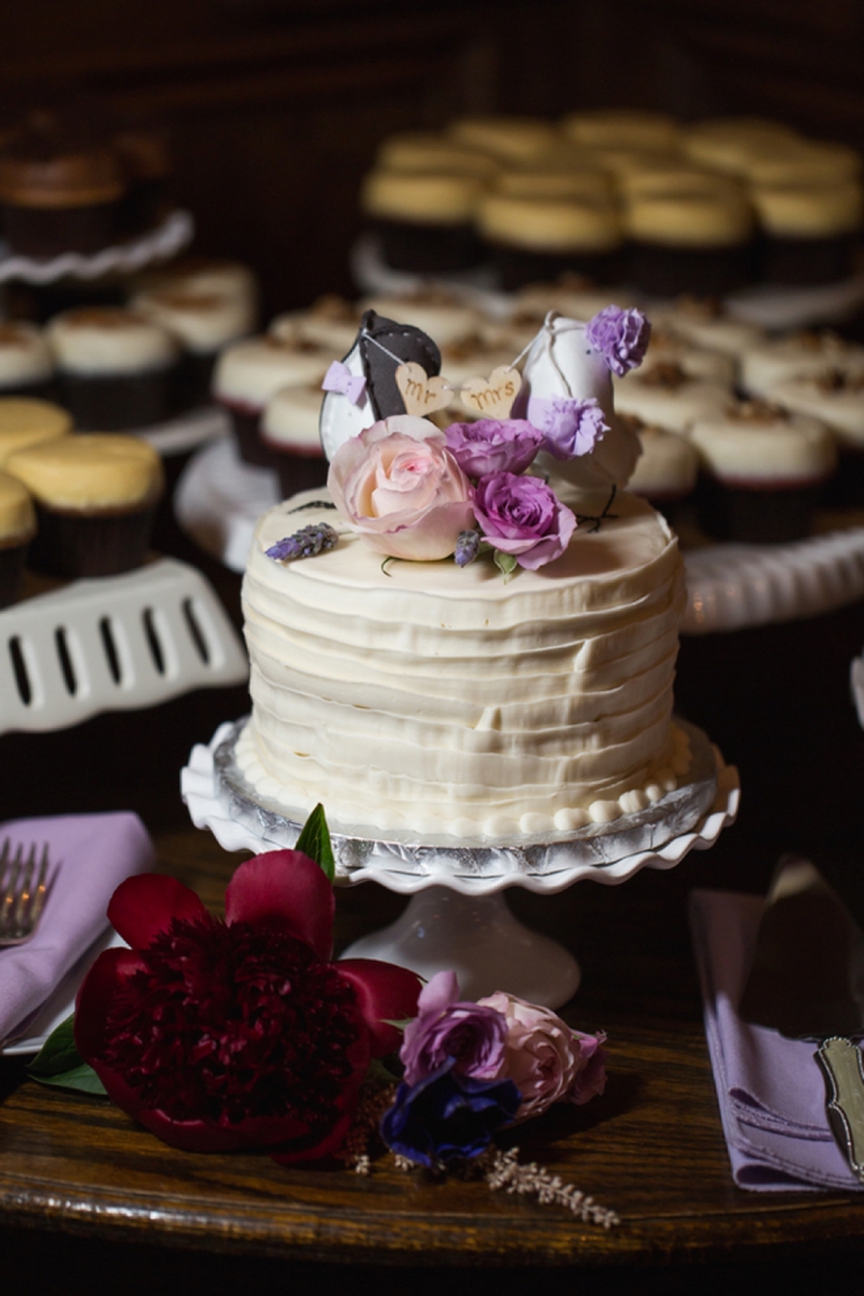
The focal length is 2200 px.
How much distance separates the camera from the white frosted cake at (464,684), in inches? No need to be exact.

32 inches

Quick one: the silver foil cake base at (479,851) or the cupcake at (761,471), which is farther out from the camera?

The cupcake

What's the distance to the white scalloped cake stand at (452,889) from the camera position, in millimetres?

881 millimetres

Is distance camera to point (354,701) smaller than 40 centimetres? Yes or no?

No

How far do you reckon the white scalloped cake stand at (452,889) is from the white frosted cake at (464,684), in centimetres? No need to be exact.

11 centimetres

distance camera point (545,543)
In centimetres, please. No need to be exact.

81 centimetres

